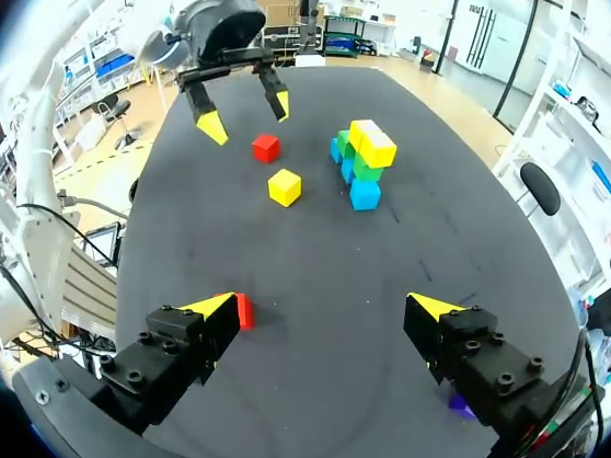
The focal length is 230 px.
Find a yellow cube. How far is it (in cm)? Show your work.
Pixel: (285, 184)
Endpoints: (273, 198), (296, 175)
Size in pixels = √((296 - 273)² + (198 - 175)²) = 33 px
Real size ≈ 4.1 cm
Distance from the camera = focal length × real size / size in pixels = 230 × 4.1 / 33 = 28.6 cm
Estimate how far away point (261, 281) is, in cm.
23.1
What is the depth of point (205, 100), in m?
0.204
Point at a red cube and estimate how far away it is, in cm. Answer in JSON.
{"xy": [265, 147], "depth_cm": 32.1}
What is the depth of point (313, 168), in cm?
34.4
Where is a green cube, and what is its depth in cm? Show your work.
Pixel: (362, 173)
Endpoints: (354, 164), (378, 179)
Size in pixels = √((378 - 354)² + (179 - 164)²) = 28 px
Real size ≈ 3.6 cm
Distance from the camera = focal length × real size / size in pixels = 230 × 3.6 / 28 = 29.6 cm
